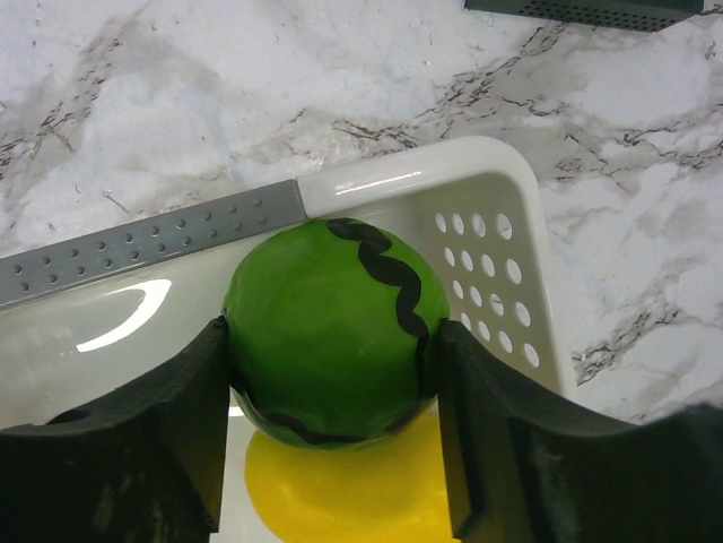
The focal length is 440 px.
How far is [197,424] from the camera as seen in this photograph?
3.50 inches

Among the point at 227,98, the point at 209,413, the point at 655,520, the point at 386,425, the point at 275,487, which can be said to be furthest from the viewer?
the point at 227,98

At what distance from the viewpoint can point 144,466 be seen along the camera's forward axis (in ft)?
0.219

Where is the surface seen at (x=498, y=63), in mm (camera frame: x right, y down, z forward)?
(61, -97, 202)

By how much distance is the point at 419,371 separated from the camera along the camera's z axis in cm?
12.0

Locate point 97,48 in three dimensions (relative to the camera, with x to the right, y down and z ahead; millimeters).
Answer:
(-103, -87, 169)

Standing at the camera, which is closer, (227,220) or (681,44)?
(227,220)

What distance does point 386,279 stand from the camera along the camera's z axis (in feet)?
0.391

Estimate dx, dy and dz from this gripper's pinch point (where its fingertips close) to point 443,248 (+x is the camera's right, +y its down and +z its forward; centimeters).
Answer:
(3.9, -3.1, 4.2)

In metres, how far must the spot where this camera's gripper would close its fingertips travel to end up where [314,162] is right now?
0.082

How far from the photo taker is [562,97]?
0.690 ft

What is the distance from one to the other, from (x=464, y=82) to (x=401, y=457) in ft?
0.533

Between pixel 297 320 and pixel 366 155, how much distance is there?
0.350 feet

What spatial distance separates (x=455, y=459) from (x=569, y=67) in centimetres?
19.3

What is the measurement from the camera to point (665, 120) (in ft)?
0.735

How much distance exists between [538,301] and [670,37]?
0.589 feet

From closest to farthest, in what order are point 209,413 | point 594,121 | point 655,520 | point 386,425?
point 655,520, point 209,413, point 386,425, point 594,121

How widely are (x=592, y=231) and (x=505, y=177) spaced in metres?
0.129

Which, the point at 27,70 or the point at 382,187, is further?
the point at 27,70

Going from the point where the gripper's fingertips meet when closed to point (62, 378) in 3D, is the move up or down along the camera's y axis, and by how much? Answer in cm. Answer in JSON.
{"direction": "down", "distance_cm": 2.4}

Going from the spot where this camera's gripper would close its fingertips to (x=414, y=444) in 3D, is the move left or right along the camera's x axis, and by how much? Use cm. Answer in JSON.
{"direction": "right", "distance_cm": 2.4}

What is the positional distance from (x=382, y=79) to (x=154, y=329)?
5.72 inches

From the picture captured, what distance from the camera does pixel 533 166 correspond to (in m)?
0.213

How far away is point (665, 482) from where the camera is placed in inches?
1.43

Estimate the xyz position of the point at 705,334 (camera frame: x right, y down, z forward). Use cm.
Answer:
(19.6, 3.4, 25.1)

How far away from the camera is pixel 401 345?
116 millimetres

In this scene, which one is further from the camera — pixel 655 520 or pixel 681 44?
pixel 681 44
